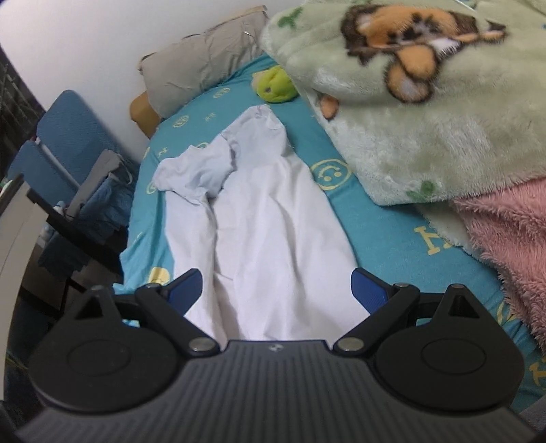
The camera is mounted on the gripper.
Which lies at a shorter distance from the camera: the spot at column 331, row 321 or the spot at column 269, row 162?

spot at column 331, row 321

Distance of the spot at column 90, row 185 from the lens (cm)? Just the number.

99.5

dist the spot at column 269, row 162 to the spot at column 331, row 321 (cm)? Just the number.

28.9

